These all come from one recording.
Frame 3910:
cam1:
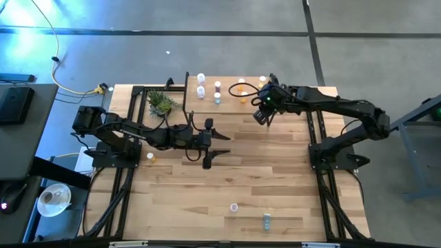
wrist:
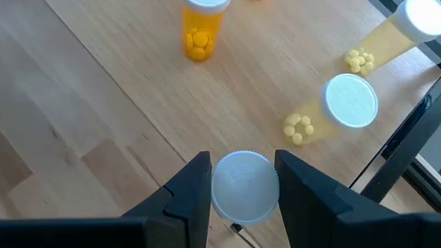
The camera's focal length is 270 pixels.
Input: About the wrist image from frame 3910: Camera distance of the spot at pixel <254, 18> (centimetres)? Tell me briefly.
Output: About 19.5 cm from the camera.
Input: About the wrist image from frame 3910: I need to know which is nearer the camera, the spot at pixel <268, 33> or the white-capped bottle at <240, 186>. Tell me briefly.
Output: The white-capped bottle at <240, 186> is closer.
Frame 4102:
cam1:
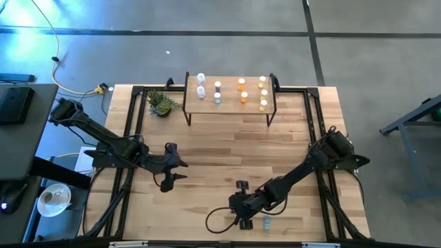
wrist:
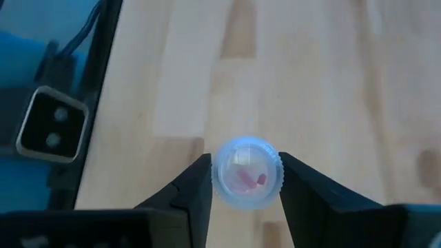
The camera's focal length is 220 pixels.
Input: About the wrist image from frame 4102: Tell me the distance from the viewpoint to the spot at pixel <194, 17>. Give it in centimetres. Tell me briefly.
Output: The spot at pixel <194, 17> sits about 20.3 cm away.
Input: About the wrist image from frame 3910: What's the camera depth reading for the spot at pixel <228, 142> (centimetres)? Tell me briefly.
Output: About 17.1 cm.
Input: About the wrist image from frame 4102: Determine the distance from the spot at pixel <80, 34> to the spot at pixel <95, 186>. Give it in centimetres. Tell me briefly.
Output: approx 13.4 cm
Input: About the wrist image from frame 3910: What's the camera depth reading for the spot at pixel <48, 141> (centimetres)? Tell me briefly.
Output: The camera is 29.0 cm from the spot at pixel <48, 141>.
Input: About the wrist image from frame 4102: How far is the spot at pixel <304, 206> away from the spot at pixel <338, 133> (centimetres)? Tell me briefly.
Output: About 10.4 cm, straight-line.
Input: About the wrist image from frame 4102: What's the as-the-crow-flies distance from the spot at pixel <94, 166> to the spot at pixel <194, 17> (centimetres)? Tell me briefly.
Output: Best guess: 15.3 cm.
